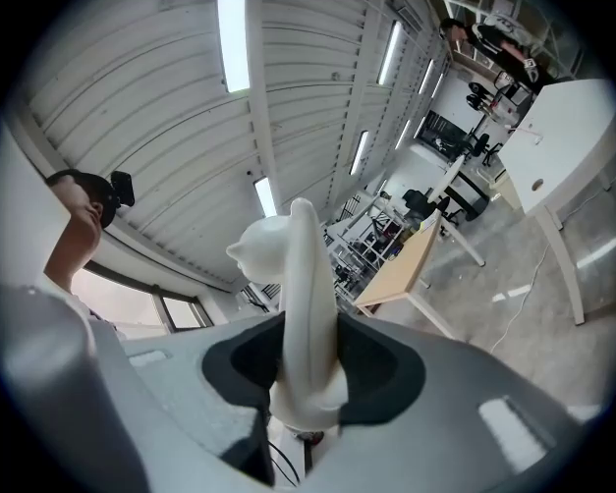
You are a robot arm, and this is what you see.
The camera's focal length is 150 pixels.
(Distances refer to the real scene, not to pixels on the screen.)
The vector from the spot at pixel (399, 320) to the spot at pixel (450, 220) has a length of 6.4 ft.
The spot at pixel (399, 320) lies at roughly 5.6 ft from the camera.
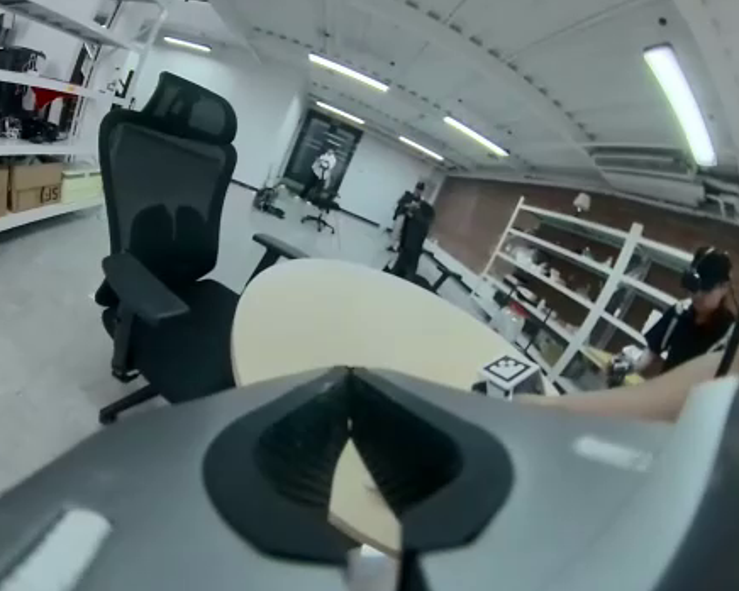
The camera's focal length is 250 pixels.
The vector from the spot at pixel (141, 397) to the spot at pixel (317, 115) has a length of 15.7 ft.
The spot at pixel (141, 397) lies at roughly 2.1 ft from the camera.
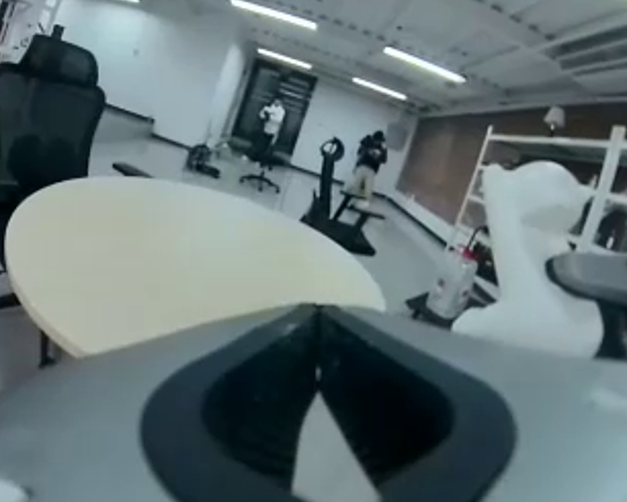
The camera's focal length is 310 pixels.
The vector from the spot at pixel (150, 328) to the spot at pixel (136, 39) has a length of 17.5 ft.
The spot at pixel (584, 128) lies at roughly 7.9 ft from the camera.
